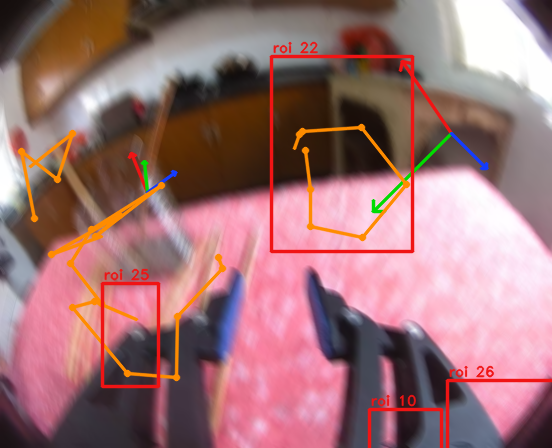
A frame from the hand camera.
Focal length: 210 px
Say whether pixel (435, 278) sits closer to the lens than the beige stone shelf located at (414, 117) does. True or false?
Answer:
True.
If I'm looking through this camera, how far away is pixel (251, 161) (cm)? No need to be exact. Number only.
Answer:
138
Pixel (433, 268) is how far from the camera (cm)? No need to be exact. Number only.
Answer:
20
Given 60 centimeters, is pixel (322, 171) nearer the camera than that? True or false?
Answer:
False.
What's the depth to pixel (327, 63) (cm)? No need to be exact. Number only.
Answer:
140
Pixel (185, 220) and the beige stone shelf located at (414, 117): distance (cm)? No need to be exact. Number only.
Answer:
69
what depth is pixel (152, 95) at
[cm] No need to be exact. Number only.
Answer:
137
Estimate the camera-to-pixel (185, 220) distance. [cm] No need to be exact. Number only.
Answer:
35
